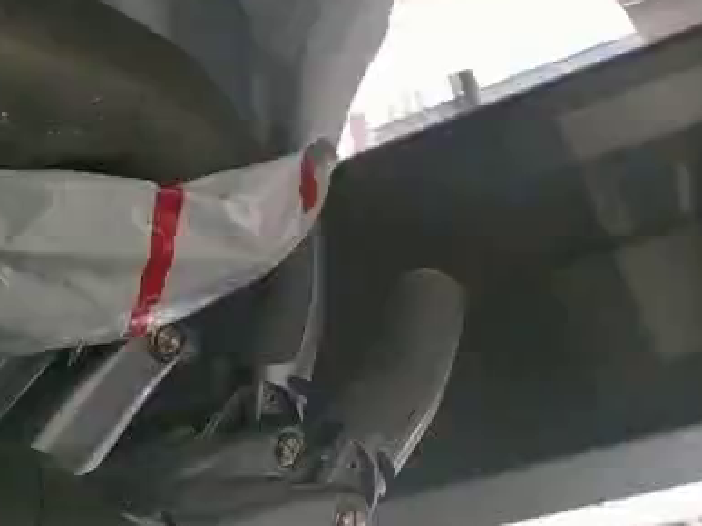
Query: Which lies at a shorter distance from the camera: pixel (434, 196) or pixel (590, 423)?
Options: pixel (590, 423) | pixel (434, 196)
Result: pixel (590, 423)
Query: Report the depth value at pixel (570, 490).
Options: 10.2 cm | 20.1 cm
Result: 20.1 cm
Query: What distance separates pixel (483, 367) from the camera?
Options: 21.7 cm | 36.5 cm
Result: 21.7 cm
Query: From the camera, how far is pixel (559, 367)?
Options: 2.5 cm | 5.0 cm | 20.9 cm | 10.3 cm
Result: 20.9 cm
